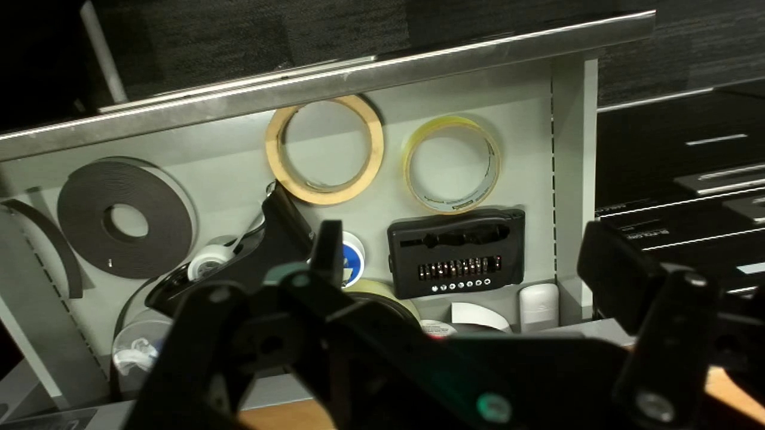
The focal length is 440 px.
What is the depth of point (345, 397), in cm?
10.0
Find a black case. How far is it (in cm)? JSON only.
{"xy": [458, 253], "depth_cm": 42.5}
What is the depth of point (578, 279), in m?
0.422
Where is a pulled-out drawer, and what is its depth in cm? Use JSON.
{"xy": [448, 70], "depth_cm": 30.9}
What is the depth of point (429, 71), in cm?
30.7
